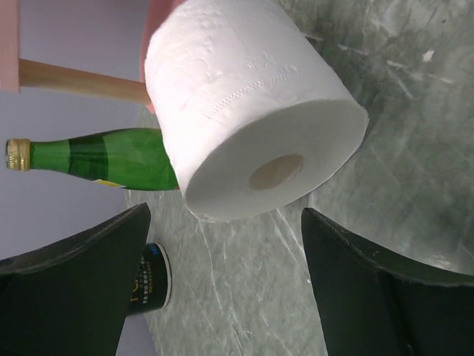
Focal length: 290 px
If a robot misplaced the white paper-towel roll onto the green bottle at (127,159)'s location, which direction in the image fixes it, right or left?

Right.

If the camera may only move in a straight line, which of the green bottle at (127,159) or the white paper-towel roll is the shorter trip to bump?

The white paper-towel roll.

If I tell someone to run a cable straight from the camera to one object, which needs more cable, the green bottle at (127,159) or the white paper-towel roll?

The green bottle.

